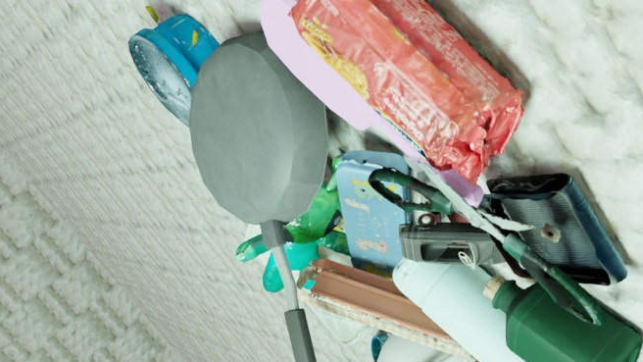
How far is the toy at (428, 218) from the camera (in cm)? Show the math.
Opposite edges: (405, 156), (466, 222)
Physical size ~ 7.6 cm
Size in the image = sqrt((466 - 405)**2 + (222 - 156)**2) = 90 px
Focal length ~ 900 px
Depth = focal length * physical size / size in the image = 900 * 7.6 / 90 = 76.0 cm
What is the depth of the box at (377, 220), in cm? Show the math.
Opposite edges: (369, 150), (374, 272)
Physical size ~ 11.6 cm
Size in the image = sqrt((374 - 369)**2 + (272 - 150)**2) = 122 px
Depth = focal length * physical size / size in the image = 900 * 11.6 / 122 = 85.6 cm
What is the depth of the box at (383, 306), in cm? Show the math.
Opposite edges: (301, 292), (468, 354)
Physical size ~ 17.5 cm
Size in the image = sqrt((468 - 301)**2 + (354 - 292)**2) = 178 px
Depth = focal length * physical size / size in the image = 900 * 17.5 / 178 = 88.5 cm
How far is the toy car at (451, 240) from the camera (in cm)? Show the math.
Opposite edges: (399, 237), (496, 246)
Physical size ~ 8.2 cm
Size in the image = sqrt((496 - 399)**2 + (246 - 237)**2) = 97 px
Depth = focal length * physical size / size in the image = 900 * 8.2 / 97 = 76.1 cm
